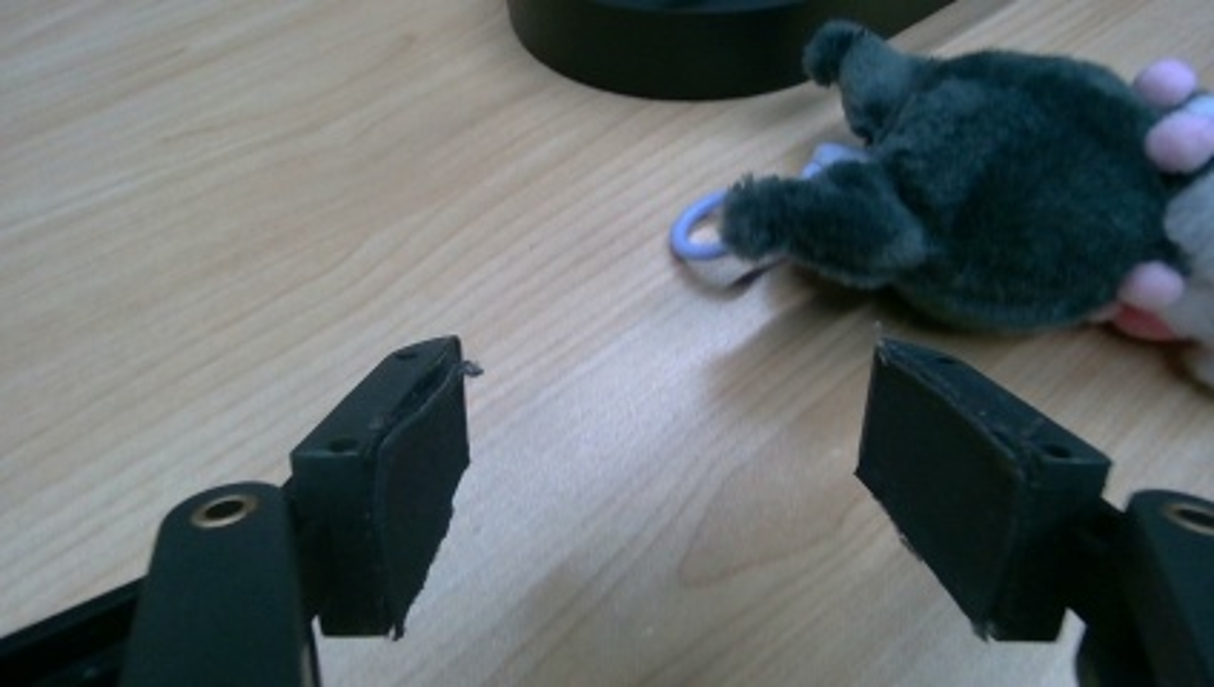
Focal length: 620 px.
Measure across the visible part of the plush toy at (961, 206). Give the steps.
Real size ≈ 6.2 cm
Edges: (943, 320), (986, 51)
Size in the image = √((986 - 943)² + (320 - 51)²) = 272 px
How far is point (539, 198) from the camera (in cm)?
19.3
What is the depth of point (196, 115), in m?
0.23
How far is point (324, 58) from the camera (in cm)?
24.8
